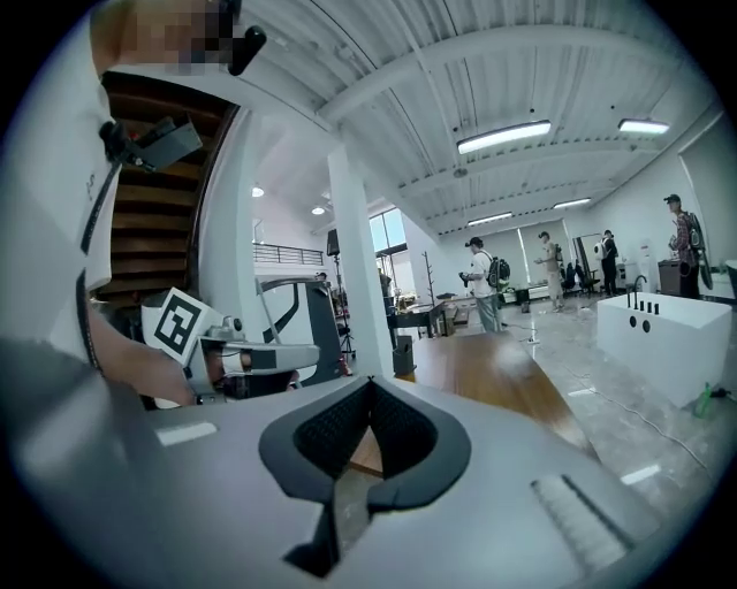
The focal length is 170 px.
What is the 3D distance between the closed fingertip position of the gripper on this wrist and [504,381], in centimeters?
63.2

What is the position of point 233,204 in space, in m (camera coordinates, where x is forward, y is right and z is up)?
(0.799, -0.802, 0.518)

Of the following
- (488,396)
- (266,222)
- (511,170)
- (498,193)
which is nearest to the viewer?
(488,396)

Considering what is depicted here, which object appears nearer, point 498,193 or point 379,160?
point 379,160

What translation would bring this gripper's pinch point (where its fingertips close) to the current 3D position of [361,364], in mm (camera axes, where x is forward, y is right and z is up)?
(1309, -71, -557)

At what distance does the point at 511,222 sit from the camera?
11.859ft

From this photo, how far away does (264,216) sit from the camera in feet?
17.834

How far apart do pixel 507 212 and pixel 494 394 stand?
15.138 feet

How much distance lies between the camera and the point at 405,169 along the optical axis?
88.83 inches

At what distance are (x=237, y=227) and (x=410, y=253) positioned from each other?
499.4cm

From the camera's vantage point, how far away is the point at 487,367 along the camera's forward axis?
586mm

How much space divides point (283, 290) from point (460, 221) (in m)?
4.375

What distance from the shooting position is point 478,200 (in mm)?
3309

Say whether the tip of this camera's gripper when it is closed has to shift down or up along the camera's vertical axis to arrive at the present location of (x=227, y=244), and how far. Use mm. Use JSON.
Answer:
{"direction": "up", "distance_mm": 341}

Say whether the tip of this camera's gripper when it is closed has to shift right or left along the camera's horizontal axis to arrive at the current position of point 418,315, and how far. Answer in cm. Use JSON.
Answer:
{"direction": "right", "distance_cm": 48.7}

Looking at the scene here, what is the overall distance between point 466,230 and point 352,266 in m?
4.429

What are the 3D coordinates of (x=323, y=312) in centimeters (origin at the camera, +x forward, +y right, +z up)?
(145.4, -40.4, -17.0)

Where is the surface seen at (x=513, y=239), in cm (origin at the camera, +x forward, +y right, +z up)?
(374.3, 377.7, 139.6)

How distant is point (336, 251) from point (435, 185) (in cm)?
187.9

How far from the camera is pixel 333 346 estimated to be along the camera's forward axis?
145.8 centimetres

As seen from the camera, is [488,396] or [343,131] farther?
[343,131]

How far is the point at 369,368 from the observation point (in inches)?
54.11

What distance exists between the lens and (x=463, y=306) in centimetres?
518.4

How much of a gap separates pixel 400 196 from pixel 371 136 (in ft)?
3.979

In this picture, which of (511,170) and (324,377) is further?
(511,170)

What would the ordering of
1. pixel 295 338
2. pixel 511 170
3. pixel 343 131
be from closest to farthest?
1. pixel 295 338
2. pixel 343 131
3. pixel 511 170

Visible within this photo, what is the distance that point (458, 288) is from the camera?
4644mm
